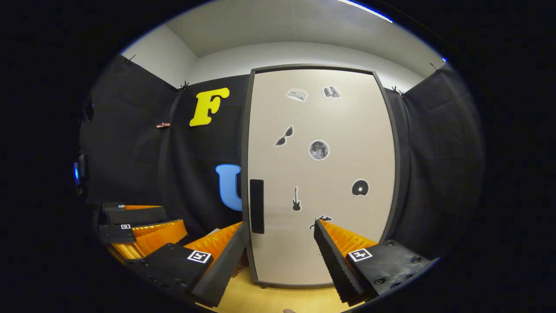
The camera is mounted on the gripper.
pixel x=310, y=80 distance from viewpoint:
12.0 in
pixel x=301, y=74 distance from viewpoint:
12.2 in
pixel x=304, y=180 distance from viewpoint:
11.7 in
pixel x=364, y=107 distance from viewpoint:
10.7 in
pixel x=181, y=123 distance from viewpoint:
30.9 in
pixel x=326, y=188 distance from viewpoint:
11.2 in
